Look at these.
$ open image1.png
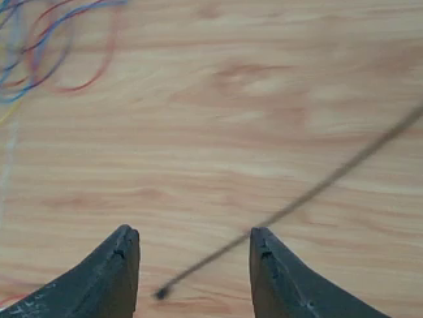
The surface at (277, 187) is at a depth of 34.9 centimetres.
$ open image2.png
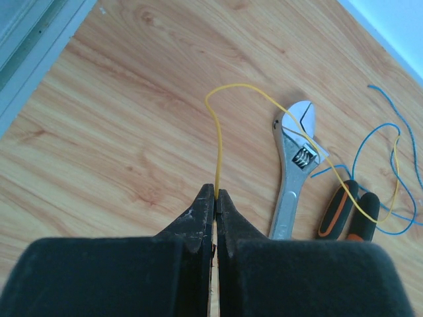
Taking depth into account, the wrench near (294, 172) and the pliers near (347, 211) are 6.9 centimetres apart.
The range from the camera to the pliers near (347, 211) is 25.7 centimetres.
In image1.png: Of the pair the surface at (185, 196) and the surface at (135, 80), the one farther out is the surface at (135, 80).
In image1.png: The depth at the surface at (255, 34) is 40.7 centimetres.
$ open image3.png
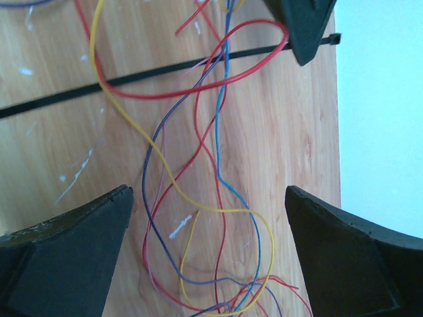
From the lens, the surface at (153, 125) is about 17.7 centimetres away.
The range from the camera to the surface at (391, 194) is 48.1 centimetres.
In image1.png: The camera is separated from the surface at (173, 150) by 38.7 centimetres.
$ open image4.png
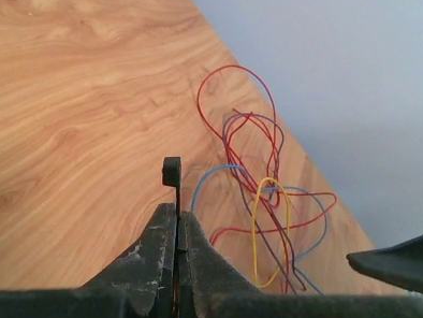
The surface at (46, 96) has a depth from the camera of 23.0 centimetres.
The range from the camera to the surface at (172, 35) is 44.9 centimetres.
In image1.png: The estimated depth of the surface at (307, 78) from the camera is 37.6 centimetres.
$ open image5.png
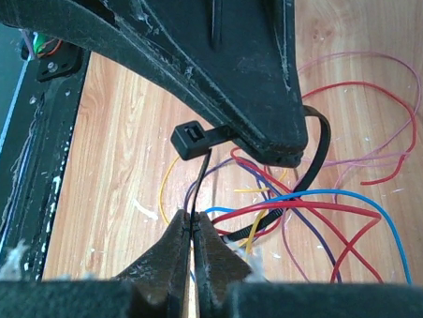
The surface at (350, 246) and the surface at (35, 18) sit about 21.7 centimetres from each other.
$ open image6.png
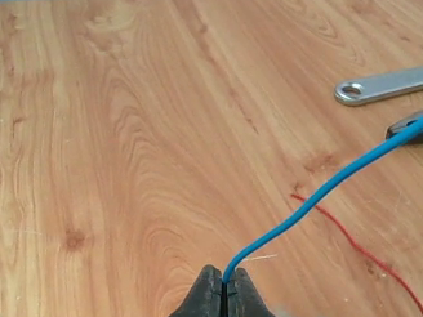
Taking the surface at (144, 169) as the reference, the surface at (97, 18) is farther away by 17.2 centimetres.
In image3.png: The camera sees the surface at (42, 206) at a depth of 13.0 centimetres.
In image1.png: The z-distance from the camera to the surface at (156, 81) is 41.9 centimetres.
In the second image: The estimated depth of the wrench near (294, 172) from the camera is 25.0 centimetres.
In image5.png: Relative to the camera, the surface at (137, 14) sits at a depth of 10.2 centimetres.
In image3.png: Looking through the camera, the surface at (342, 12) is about 44.1 centimetres away.
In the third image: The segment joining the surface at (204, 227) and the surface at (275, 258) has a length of 15.2 centimetres.
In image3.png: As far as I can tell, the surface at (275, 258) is 32.5 centimetres from the camera.
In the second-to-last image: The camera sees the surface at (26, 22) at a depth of 12.5 centimetres.
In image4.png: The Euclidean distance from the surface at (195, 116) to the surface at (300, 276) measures 17.0 centimetres.
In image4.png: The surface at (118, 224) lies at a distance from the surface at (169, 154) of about 9.5 centimetres.
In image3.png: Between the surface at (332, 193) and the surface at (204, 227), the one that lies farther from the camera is the surface at (332, 193).
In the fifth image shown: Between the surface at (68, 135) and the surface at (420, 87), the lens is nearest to the surface at (420, 87).
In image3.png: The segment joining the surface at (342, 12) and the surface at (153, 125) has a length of 44.2 centimetres.
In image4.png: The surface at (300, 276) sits 37.4 centimetres from the camera.
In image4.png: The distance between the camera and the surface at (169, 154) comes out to 30.6 centimetres.
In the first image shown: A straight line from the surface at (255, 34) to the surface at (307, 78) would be 6.2 centimetres long.
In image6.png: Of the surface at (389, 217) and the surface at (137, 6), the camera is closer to the surface at (389, 217).
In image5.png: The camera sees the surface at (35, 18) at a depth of 12.3 centimetres.
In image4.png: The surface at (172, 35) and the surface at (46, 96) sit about 24.4 centimetres from each other.
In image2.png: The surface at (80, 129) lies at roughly 19.4 centimetres from the camera.
